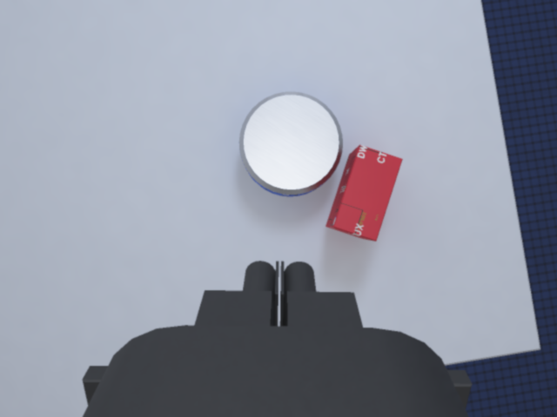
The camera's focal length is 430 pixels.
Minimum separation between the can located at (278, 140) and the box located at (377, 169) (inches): 0.3 inches
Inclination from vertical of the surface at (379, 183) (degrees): 90°
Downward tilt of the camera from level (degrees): 88°
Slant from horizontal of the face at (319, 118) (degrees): 0°
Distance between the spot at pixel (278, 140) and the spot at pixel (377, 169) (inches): 3.2 inches
